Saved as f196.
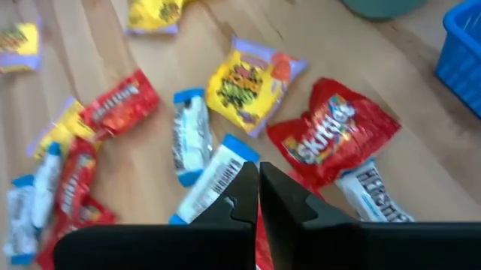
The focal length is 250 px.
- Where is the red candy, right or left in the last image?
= right
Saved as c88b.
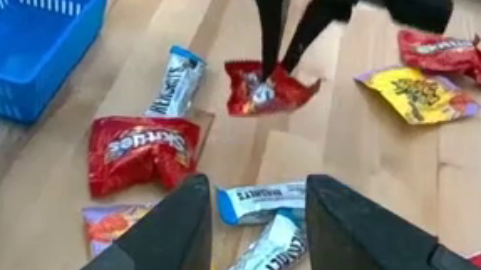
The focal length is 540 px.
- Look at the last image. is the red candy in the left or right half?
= left
